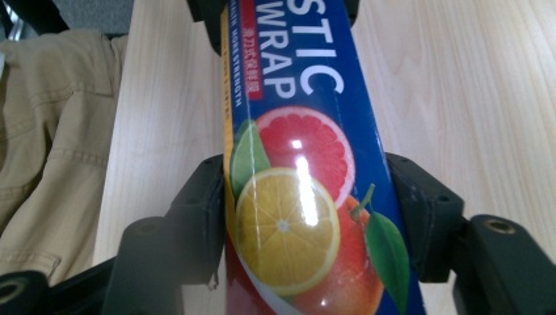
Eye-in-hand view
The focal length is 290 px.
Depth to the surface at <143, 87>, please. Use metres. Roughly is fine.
0.24 metres
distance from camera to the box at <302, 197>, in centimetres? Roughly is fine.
7 centimetres
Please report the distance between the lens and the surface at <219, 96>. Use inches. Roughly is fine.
9 inches
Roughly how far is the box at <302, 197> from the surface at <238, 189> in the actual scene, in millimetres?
16 millimetres
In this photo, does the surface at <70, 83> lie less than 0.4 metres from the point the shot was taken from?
yes
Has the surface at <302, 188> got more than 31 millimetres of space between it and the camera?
yes
